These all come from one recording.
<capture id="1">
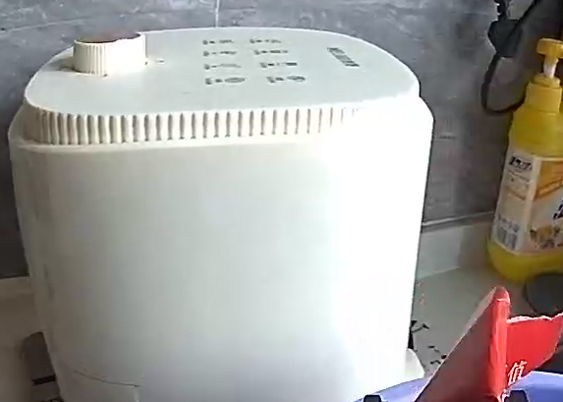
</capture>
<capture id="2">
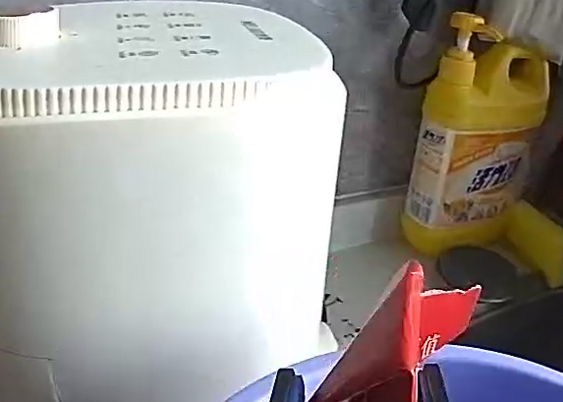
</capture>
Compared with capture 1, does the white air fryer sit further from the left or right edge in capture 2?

right

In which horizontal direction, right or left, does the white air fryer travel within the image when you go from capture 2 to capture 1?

right

